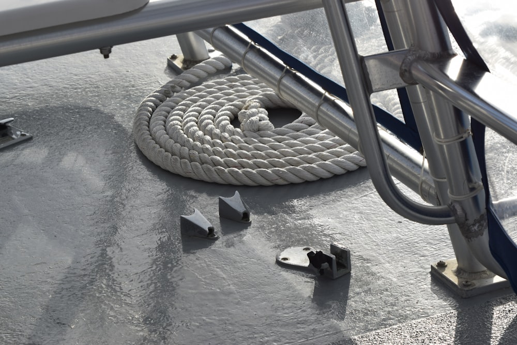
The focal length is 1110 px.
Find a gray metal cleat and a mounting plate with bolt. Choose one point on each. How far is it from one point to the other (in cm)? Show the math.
Gray metal cleat: at (318, 260), depth ≈ 173.6 cm
Mounting plate with bolt: at (467, 279), depth ≈ 167.7 cm
Gap across the image ≈ 22.4 cm
Depth gap = 173.6 - 167.7 = 5.9 cm
Total distance = sqrt(gap across the image^2 + depth gap^2) = sqrt(22.4^2 + 5.9^2) = 23.2 cm
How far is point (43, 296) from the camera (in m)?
1.752
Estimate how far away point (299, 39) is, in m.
1.930
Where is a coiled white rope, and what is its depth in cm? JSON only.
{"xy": [228, 147], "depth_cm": 213.5}
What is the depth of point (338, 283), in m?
1.720
